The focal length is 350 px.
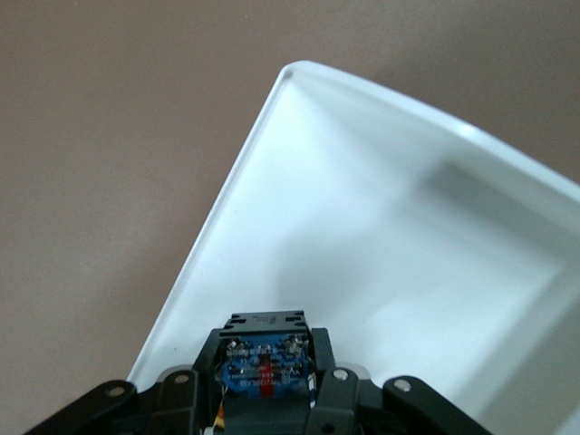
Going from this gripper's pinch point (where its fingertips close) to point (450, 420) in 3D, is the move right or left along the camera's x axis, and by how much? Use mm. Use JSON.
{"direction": "right", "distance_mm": 53}

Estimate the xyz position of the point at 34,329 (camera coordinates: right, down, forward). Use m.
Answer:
(-0.284, 0.122, 0.384)

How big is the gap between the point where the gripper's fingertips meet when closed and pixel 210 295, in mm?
80

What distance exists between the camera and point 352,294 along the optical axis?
260mm

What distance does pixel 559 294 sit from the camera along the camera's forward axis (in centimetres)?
26.1

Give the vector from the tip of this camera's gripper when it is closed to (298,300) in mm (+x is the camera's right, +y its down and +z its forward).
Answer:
(15, -2, 87)

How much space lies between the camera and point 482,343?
26.8cm

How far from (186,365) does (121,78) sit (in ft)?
0.96

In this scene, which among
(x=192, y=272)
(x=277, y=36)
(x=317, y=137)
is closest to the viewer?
(x=192, y=272)

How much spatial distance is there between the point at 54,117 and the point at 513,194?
0.41 m

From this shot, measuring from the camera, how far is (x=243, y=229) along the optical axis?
239 mm

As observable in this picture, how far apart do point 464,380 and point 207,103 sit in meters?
0.32

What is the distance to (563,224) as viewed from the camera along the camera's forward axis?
0.26 metres

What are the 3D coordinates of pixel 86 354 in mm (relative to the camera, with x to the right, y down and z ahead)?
(-229, 151, 386)

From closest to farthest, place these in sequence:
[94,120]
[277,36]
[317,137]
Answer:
[317,137]
[277,36]
[94,120]

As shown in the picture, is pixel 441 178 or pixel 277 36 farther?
pixel 277 36

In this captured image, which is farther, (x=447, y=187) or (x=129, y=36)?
(x=129, y=36)

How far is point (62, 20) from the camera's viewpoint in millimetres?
315

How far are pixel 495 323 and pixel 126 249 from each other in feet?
1.12

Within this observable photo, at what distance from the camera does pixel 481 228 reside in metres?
0.27

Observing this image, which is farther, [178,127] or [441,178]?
[178,127]

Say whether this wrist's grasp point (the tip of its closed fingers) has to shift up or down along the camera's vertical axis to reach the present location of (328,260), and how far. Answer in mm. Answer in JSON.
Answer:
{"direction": "up", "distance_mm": 30}

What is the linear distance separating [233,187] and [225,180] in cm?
10.1

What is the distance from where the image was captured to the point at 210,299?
0.23 m

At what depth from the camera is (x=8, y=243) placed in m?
0.36

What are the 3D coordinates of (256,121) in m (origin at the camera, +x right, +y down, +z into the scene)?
(-0.033, -0.089, 0.322)

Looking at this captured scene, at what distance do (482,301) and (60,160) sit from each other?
40.1 cm
